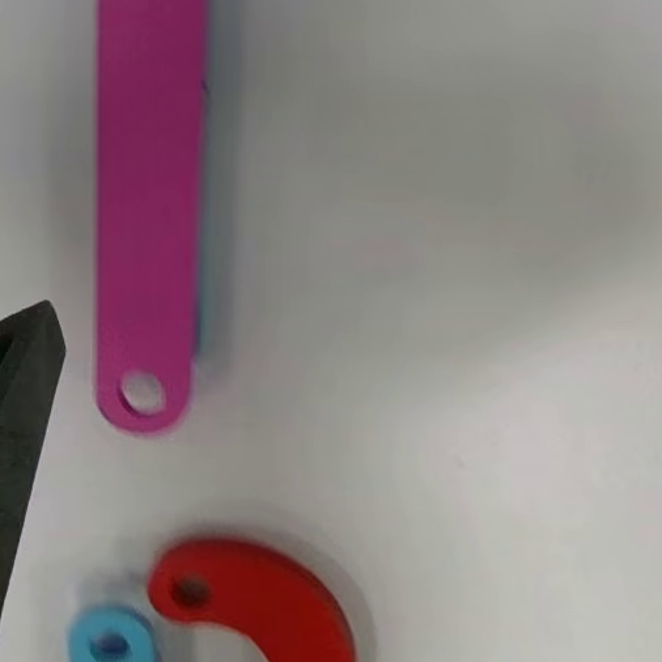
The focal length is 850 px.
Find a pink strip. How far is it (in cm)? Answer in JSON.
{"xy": [164, 89], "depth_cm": 15.6}
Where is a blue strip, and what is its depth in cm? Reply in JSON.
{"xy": [111, 643], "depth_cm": 20.1}
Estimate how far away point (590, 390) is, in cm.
18.9
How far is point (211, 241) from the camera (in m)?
0.18
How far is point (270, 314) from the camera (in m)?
0.19
